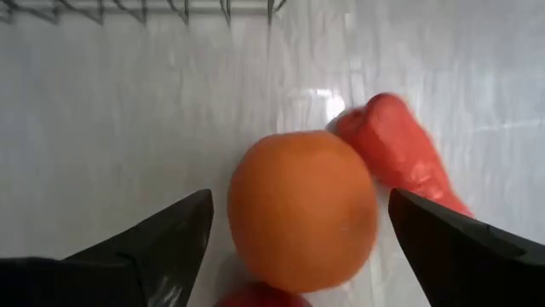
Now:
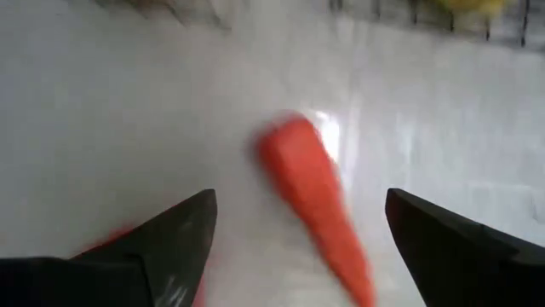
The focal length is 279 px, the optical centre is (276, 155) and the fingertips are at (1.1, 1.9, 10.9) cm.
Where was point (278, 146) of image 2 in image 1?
[372, 126]
